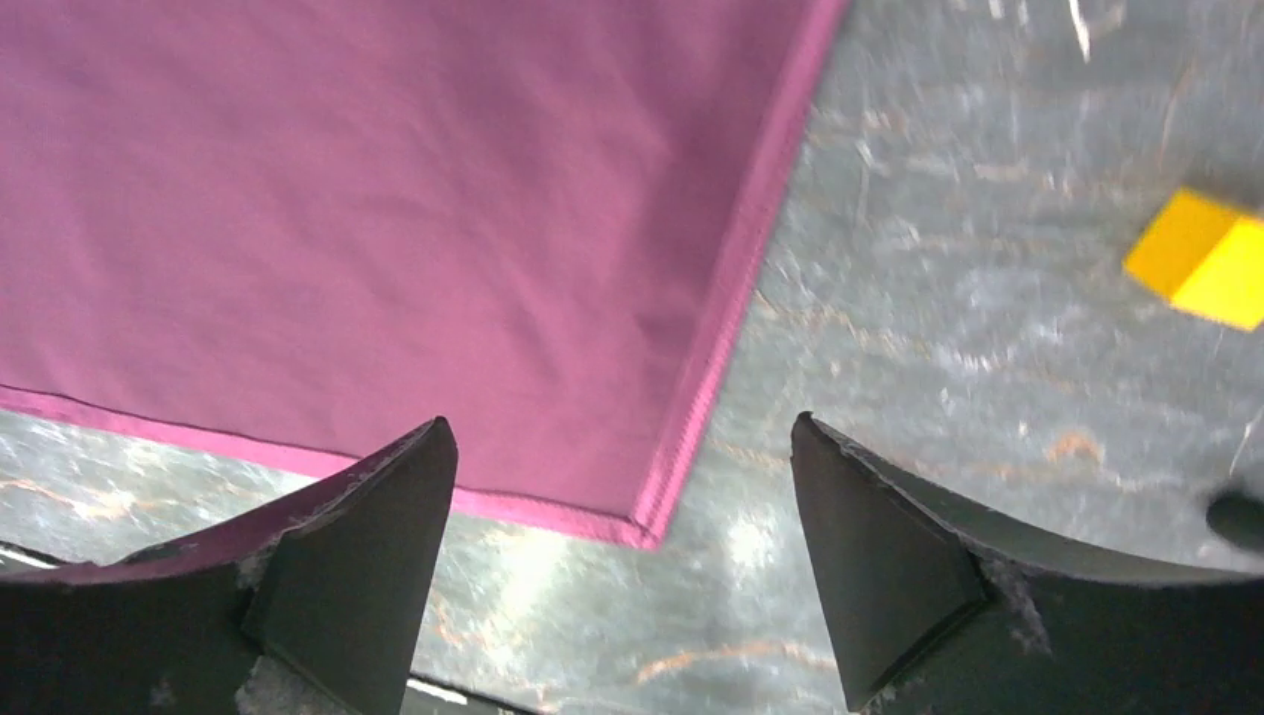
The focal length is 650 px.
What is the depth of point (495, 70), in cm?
18.1
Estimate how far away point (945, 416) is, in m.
0.23
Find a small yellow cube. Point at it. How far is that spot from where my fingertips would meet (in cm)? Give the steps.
Where the fingertips would meet: at (621, 432), depth ≈ 15.0 cm
Small yellow cube: at (1196, 259), depth ≈ 17.1 cm
Forward = object depth - fingertip depth = 17.1 - 15.0 = 2.1 cm
Right of the fingertips ≈ 15.3 cm
Down from the fingertips ≈ -4.4 cm
Total distance = √(forward² + right² + down²) = √(2.1² + 15.3² + (-4.4)²) = 16.1 cm
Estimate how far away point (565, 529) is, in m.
0.27
